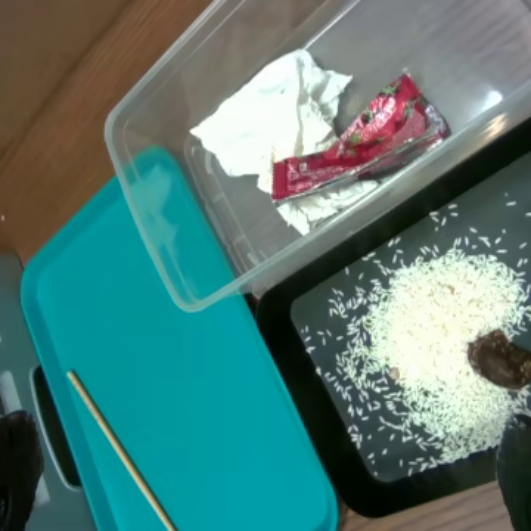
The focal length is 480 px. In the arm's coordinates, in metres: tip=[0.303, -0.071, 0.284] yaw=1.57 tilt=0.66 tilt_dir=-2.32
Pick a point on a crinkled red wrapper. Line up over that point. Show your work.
Crinkled red wrapper: at (400, 127)
Where the gripper would land: (466, 314)
Error right in the image: about -0.044 m
Error up in the image: about 0.135 m
Image right, in the arm's axes = (cos(yaw), sin(yaw)) = (cos(1.57), sin(1.57)) = (0.001, 1.000)
Image up, in the arm's axes = (-sin(yaw), cos(yaw)) = (-1.000, 0.001)
Move = error right * image right + error up * image up = -0.044 * (0.001, 1.000) + 0.135 * (-1.000, 0.001) = (-0.135, -0.044) m
New position = tip + move = (0.303, -0.071) + (-0.135, -0.044) = (0.168, -0.115) m
Distance to move = sqrt((-0.135)^2 + (-0.044)^2) = 0.142 m
Lined up already (within 0.02 m)? 0.142 >= 0.02, so no
